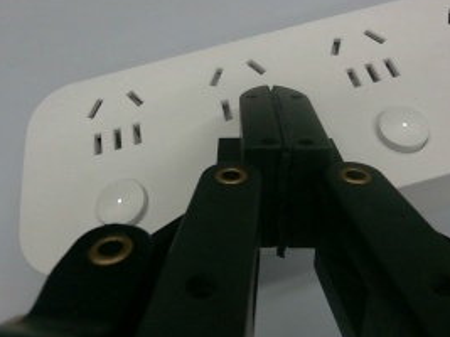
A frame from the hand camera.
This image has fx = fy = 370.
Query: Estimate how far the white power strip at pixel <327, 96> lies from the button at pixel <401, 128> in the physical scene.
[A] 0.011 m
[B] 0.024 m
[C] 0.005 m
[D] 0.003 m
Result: [B]
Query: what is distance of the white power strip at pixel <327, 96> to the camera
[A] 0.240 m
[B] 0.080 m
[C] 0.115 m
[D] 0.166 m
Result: [C]
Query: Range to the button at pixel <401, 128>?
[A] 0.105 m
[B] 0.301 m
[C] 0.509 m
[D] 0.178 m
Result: [A]
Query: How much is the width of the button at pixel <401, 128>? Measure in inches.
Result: 0.6 in
